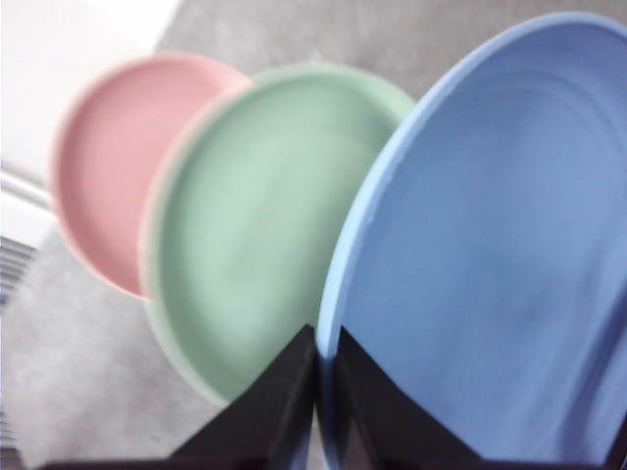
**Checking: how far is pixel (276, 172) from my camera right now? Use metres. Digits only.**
0.244

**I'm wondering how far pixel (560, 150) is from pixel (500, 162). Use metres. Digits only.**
0.029

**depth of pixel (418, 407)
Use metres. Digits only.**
0.080

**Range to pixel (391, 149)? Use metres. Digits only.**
0.106

